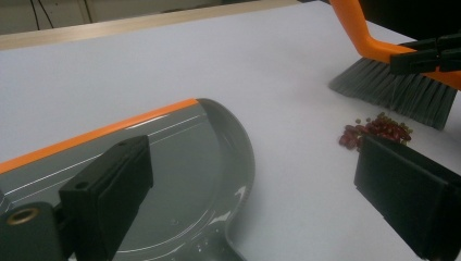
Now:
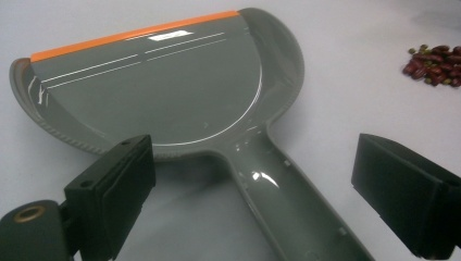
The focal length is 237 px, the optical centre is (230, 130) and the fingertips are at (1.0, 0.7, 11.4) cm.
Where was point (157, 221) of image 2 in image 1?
out of view
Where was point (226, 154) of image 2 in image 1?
[190, 256]
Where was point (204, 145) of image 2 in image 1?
[171, 246]
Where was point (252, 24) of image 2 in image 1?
[210, 111]
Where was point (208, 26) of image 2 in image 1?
[174, 115]
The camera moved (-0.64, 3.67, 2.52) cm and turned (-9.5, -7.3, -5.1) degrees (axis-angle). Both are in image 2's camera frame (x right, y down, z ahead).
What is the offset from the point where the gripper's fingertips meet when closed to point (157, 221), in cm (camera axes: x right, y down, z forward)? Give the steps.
In image 1: out of view, so can't triangulate
Depth ≈ 12.1 cm
Right of the camera = (x - centre x) · depth / focal length = (157 - 230) · 12.1 / 237 = -3.7 cm
Down from the camera = (y - centre y) · depth / focal length = (221 - 130) · 12.1 / 237 = 4.6 cm
From the fingertips = (right, down, depth) - fingertips = (-3.7, 4.6, 12.1) - (1.0, 0.7, 11.4) = (-4.7, 3.9, 0.7) cm
Between the fingers? no
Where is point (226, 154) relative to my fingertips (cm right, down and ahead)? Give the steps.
In image 1: (190, 256)
Lens distortion: small
Corrected for the turn = (190, 256) rotated by (9.5, 7.3, 5.1) degrees = (214, 206)
Disparity in y = 206 - 154 = 52 px
Pixels from centre = 206 - 130 = 76 px
Depth = (focal length · move down - pixels from centre · move ahead) / disparity = (237 · 3.67 - 76 · 2.52) / 52 = (869.79 - 191.52) / 52 = 678.27 / 52 = 13.0 cm
Right of the camera = (x - centre x) · depth / focal length = (226 - 230) · 13.0 / 237 = -0.2 cm
Down from the camera = (y - centre y) · depth / focal length = (154 - 130) · 13.0 / 237 = 1.3 cm
From the fingertips = (right, down, depth) - fingertips = (-0.2, 1.3, 13.0) - (1.0, 0.7, 11.4) = (-1.2, 0.6, 1.6) cm
Between the fingers? maybe
